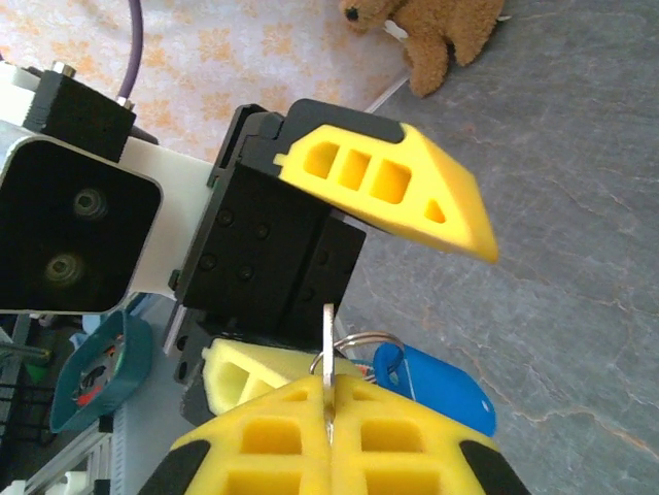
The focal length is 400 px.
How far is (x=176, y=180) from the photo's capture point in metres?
0.148

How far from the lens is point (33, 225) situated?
0.324 ft

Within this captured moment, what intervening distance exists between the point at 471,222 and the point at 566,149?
0.402 meters

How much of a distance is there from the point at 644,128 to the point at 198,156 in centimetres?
62.1

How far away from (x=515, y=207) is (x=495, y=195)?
0.029 metres

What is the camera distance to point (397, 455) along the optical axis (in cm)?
6.1

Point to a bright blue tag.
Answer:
[442, 390]

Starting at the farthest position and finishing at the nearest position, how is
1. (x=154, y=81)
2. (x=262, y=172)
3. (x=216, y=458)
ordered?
1. (x=154, y=81)
2. (x=262, y=172)
3. (x=216, y=458)

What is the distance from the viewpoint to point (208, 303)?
143 mm

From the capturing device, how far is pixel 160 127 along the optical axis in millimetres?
644

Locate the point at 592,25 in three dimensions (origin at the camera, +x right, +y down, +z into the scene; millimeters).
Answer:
(301, -254, 463)

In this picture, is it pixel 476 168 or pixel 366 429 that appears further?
pixel 476 168

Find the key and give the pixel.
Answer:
[330, 345]

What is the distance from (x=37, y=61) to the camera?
0.533m

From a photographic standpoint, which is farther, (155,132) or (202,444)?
(155,132)

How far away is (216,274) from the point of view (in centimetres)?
14.2

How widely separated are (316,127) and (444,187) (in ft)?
0.146

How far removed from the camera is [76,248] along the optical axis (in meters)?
0.109

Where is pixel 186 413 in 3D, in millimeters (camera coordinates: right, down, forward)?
(-45, 52, 122)
